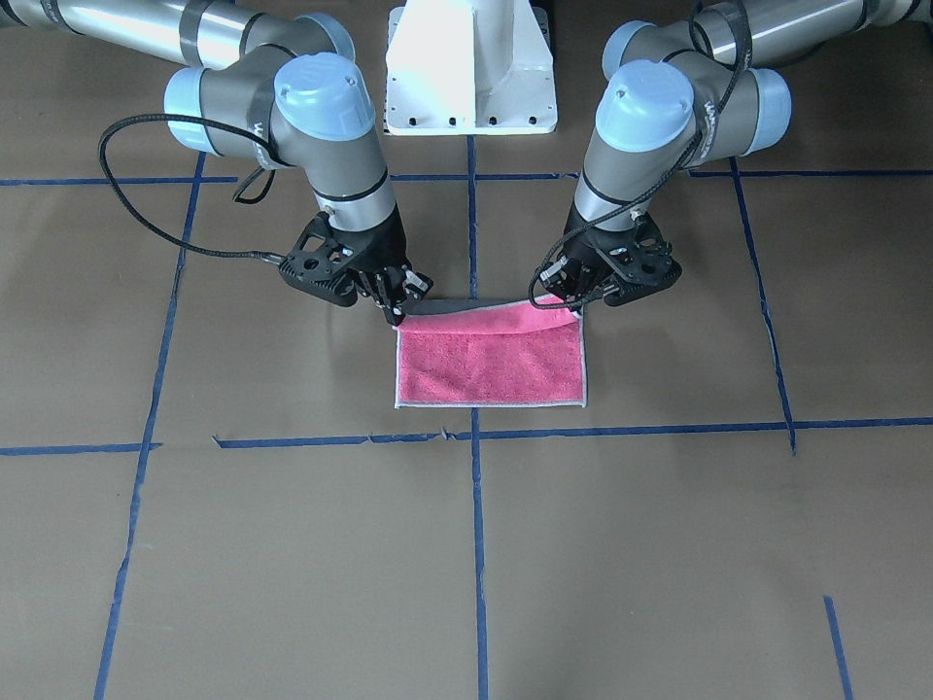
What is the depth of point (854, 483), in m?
0.832
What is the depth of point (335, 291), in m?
0.652
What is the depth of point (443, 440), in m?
0.830
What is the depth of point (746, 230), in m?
0.978
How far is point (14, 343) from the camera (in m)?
0.855
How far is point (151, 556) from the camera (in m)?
0.760
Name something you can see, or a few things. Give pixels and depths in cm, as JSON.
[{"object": "pink towel", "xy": [526, 354], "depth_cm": 88.2}, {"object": "right black wrist cable", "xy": [264, 139], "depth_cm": 59.4}, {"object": "white pedestal column", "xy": [454, 66], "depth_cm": 100.5}]
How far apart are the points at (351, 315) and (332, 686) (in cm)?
44.4
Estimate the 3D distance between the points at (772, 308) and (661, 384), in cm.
19.9
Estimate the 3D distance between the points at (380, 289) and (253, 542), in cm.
32.6
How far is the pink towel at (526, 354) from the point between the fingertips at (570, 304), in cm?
8.9
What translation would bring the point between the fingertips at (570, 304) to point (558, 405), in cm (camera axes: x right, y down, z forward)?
-1.6, 12.9, -0.2
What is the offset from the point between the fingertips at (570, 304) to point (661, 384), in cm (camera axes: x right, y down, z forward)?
12.0, 10.3, 2.2
